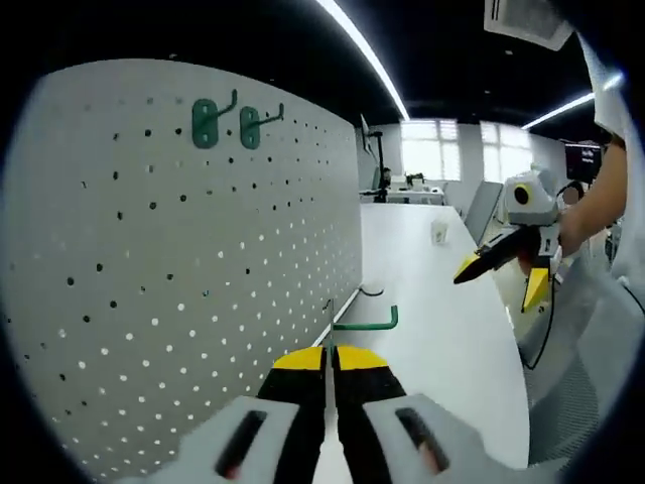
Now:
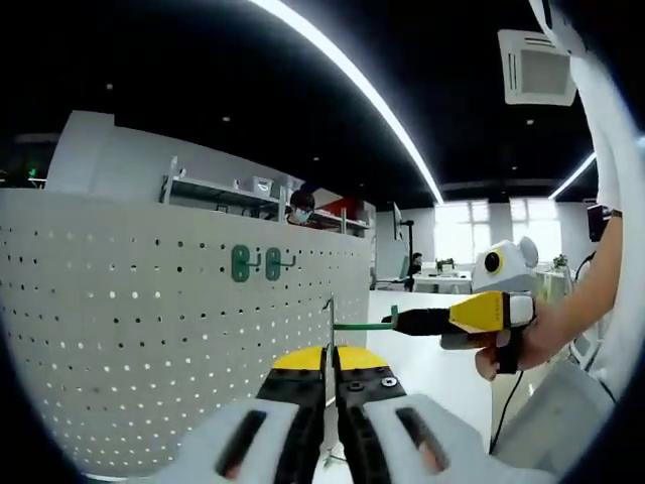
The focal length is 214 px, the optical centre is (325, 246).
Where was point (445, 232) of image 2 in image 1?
[413, 148]
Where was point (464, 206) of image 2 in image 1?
[431, 123]
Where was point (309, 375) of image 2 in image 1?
on the gripper
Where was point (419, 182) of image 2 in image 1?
[383, 95]
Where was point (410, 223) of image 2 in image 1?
[379, 134]
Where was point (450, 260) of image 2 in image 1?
[420, 175]
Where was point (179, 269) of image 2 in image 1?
[117, 134]
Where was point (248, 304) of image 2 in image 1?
[218, 179]
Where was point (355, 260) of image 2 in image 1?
[343, 143]
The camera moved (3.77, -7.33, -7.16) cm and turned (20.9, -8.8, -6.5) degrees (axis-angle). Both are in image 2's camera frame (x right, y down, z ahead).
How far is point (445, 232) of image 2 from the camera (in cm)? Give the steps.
Same point in image 1: (413, 148)
Lens distortion: too large to triangulate
Depth ~ 505.8 cm
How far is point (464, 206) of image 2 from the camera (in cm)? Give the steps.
Same point in image 1: (431, 123)
Lens distortion: too large to triangulate
Depth ~ 491.4 cm
